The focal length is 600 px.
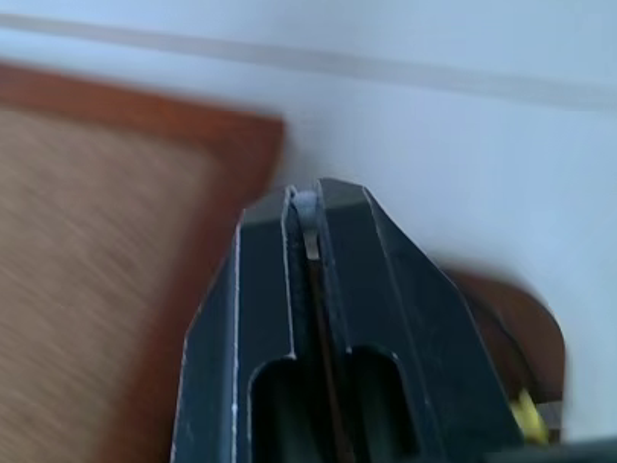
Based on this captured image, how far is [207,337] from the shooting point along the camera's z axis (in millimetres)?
70

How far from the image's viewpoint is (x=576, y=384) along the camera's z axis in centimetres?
17.7

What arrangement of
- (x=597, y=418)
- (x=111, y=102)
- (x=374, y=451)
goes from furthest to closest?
(x=111, y=102) → (x=597, y=418) → (x=374, y=451)

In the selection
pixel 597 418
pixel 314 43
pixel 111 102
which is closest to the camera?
pixel 597 418

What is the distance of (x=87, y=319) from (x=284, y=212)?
0.353 ft

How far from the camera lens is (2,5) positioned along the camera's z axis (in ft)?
0.76

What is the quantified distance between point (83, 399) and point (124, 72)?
12.2 cm

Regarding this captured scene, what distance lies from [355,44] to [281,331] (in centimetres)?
18.4

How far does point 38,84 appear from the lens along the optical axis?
0.20 metres

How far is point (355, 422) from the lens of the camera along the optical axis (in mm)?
64

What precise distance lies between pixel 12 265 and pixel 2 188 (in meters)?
0.03

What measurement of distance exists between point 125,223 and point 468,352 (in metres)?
0.14

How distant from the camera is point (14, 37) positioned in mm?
225

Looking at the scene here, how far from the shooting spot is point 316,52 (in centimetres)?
22.7

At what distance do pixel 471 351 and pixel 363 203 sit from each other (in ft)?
0.08

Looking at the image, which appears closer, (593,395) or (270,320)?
(270,320)

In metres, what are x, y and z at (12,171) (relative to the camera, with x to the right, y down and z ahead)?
(-0.097, -0.020, 0.188)

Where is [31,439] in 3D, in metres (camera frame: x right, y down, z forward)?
(-0.073, 0.055, 0.156)

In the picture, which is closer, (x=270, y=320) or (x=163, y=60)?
(x=270, y=320)

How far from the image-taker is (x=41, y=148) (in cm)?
19.2

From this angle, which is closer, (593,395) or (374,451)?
(374,451)

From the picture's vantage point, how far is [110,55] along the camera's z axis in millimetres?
223

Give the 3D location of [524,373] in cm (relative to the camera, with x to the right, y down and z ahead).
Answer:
(5.9, 3.9, 17.3)
